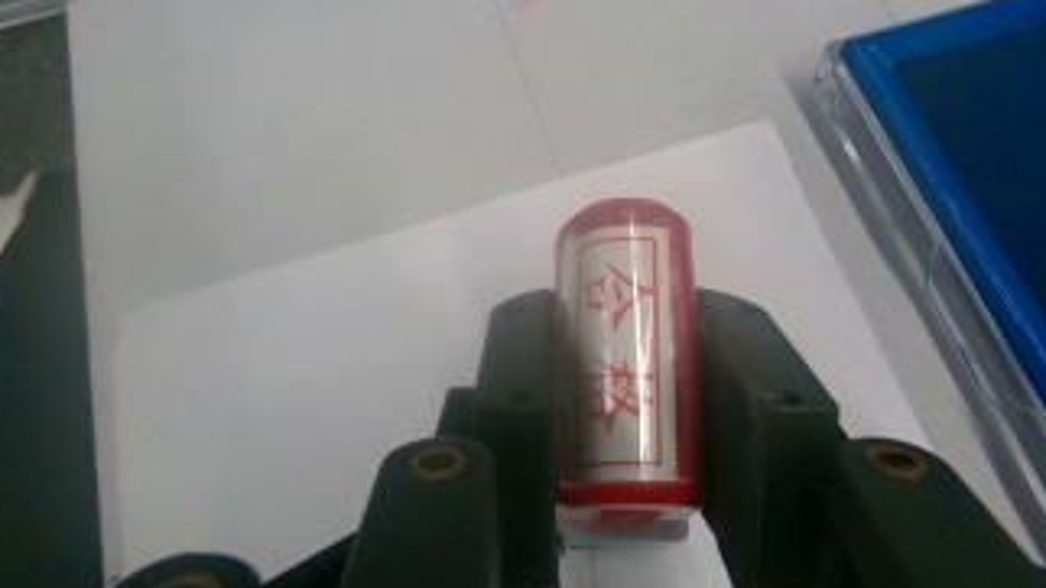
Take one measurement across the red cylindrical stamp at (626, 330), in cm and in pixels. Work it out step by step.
Physical size ~ 4.5 cm
Edge pixels: (624, 199), (631, 530)
Size in pixels = sqrt((631 - 624)**2 + (530 - 199)**2) = 331 px
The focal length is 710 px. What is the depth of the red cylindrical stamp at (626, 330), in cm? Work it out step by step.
Distance from the camera = focal length * physical size / size in pixels = 710 * 4.5 / 331 = 9.7 cm
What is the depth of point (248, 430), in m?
0.137
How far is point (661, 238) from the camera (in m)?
0.098
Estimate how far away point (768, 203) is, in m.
0.150
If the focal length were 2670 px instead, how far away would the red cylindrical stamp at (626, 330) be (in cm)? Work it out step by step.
Distance from the camera = focal length * physical size / size in pixels = 2670 * 4.5 / 331 = 36.3 cm
